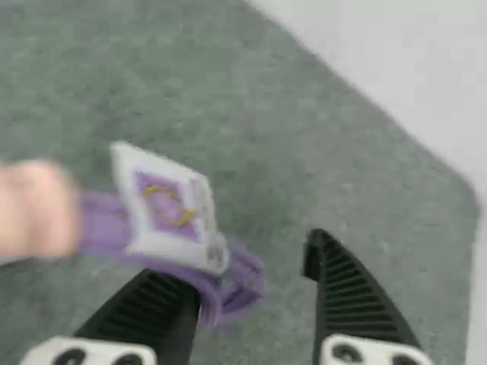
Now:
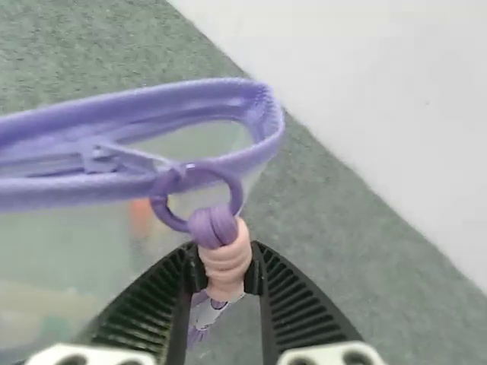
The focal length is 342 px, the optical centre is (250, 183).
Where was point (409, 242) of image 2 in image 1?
[354, 124]
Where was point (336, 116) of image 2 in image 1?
out of view
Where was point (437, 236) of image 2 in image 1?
[386, 113]
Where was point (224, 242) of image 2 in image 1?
moved
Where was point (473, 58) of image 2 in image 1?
out of view
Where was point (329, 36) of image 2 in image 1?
out of view
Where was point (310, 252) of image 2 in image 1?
[233, 152]
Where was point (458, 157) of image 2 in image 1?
[411, 15]
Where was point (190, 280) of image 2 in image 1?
on the gripper
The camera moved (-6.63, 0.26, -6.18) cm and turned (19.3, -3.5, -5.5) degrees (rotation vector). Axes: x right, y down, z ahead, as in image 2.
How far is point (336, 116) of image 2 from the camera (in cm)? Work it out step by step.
Match in image 1: out of view, so can't triangulate
Depth ≈ 47.0 cm
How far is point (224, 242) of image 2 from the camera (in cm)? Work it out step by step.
Match in image 1: it moved, so can't triangulate
Depth ≈ 9.9 cm
